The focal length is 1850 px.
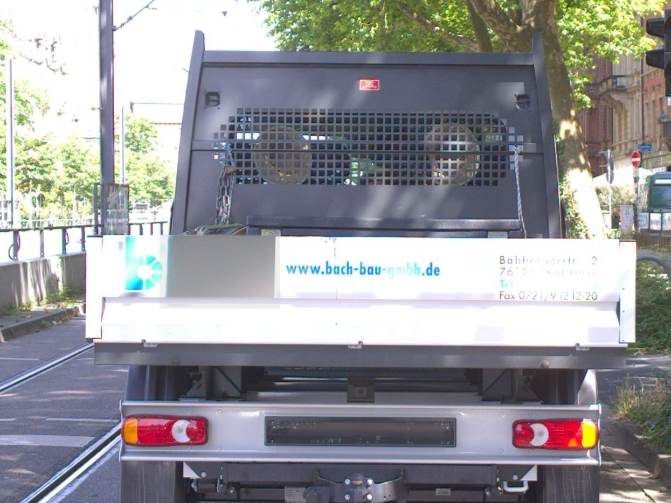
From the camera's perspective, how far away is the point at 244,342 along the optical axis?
6815 mm

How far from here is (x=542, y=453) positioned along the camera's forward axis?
285 inches

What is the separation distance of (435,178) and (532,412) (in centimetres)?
212

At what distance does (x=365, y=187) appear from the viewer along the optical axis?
9.21 metres

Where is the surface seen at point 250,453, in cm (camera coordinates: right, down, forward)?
(-33, 79, 729)

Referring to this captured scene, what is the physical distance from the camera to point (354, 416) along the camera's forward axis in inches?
311

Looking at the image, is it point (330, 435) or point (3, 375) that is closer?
point (330, 435)

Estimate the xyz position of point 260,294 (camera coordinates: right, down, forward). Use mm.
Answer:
(-276, 158, 6805)

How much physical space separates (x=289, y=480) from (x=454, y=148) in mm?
2498

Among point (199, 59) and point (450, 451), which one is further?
point (199, 59)

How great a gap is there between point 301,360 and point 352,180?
2438 mm

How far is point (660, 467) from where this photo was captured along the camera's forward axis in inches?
422

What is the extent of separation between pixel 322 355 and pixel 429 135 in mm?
2487

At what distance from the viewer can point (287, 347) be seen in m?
6.84

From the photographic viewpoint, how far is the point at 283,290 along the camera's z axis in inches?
268

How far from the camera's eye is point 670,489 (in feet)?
32.7

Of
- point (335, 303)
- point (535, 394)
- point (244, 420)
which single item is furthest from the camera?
point (535, 394)

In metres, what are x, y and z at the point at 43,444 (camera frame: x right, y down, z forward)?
(-1.85, 1.21, 11.77)

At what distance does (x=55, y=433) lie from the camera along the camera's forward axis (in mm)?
12303

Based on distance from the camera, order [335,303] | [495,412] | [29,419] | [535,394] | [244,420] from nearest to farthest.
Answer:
1. [335,303]
2. [244,420]
3. [495,412]
4. [535,394]
5. [29,419]

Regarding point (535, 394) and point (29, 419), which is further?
point (29, 419)

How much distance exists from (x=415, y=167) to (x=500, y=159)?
0.43 metres

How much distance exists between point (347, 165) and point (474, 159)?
635 mm
